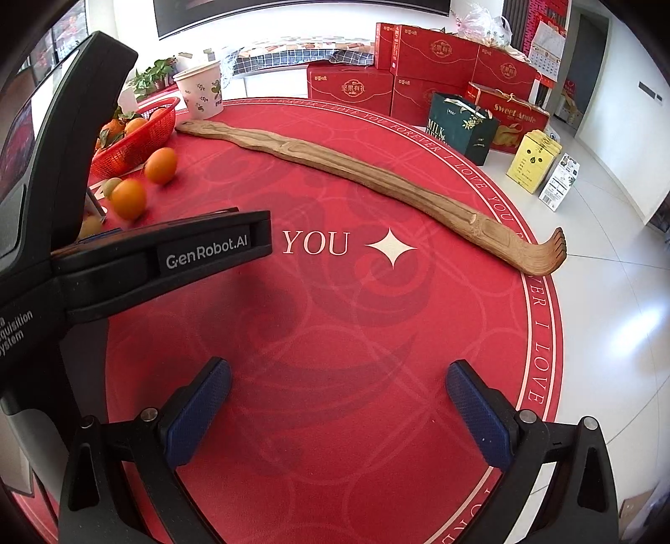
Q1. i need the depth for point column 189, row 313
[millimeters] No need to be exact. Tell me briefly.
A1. I'd estimate 124 mm.

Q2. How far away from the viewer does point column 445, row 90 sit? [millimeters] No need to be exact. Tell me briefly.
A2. Maybe 893 mm.

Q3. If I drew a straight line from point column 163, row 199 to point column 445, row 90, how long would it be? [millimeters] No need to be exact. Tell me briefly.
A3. About 1307 mm apart.

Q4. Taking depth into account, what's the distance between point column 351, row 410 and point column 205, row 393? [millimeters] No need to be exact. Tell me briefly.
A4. Looks like 60 mm.

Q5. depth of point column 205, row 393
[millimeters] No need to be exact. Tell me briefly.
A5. Roughly 82 mm from the viewpoint.

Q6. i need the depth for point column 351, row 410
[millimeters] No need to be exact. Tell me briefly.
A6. That's 102 mm.

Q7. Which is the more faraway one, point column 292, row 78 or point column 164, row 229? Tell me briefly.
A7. Point column 292, row 78 is deeper.

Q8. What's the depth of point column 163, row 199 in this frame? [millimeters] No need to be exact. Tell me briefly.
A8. About 179 mm.

